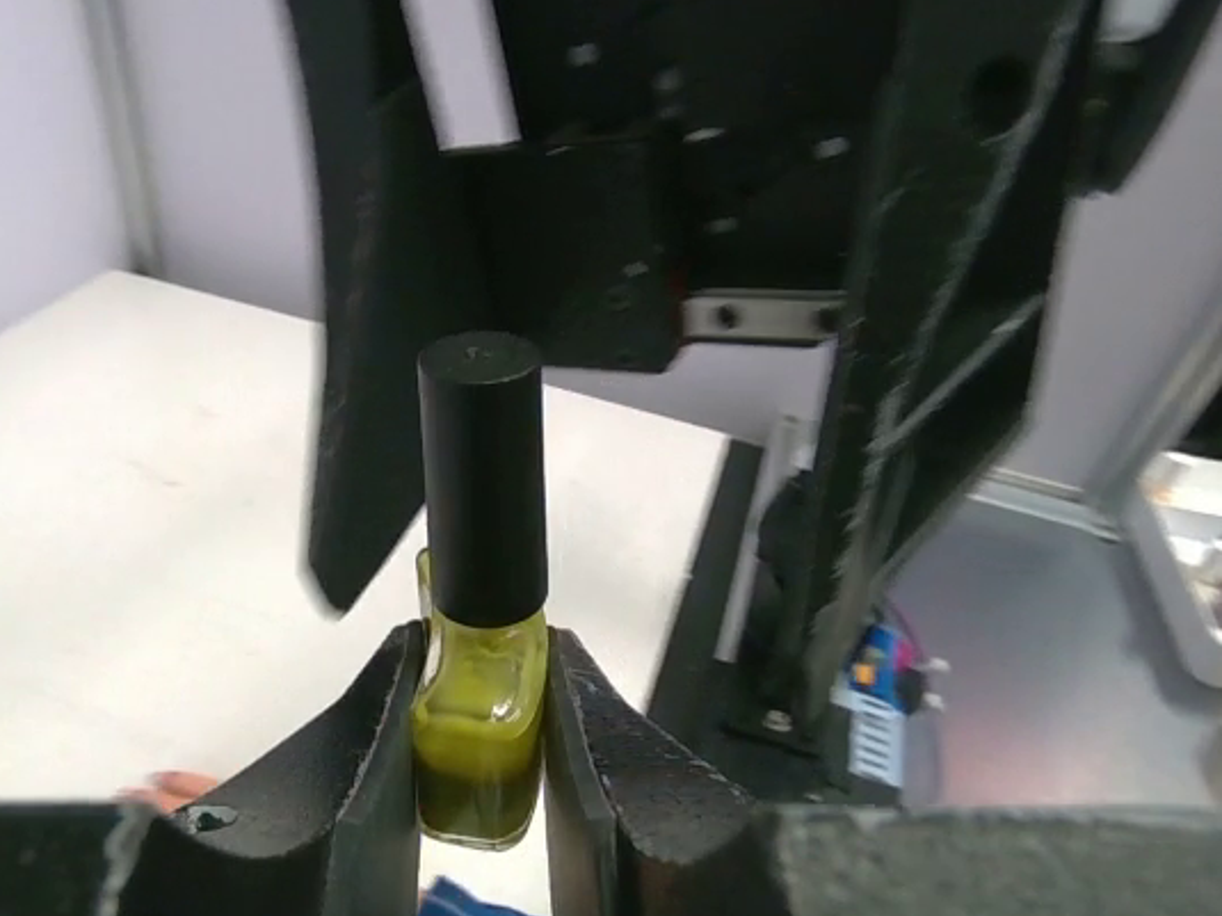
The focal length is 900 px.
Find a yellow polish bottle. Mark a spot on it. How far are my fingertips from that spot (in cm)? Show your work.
Where the fingertips would meet: pixel (486, 647), depth ≈ 14.9 cm
Yellow polish bottle: pixel (487, 748), depth ≈ 11.0 cm
Ahead = object depth - fingertip depth = 11.0 - 14.9 = -3.9 cm
Right of the fingertips ≈ 0.1 cm
Down from the fingertips ≈ 0.8 cm
Total distance = sqrt(ahead^2 + right^2 + down^2) = sqrt((-3.9)^2 + 0.1^2 + 0.8^2) = 4.0 cm
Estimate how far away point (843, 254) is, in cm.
16.5
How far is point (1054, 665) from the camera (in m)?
0.655
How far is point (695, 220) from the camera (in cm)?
17.4
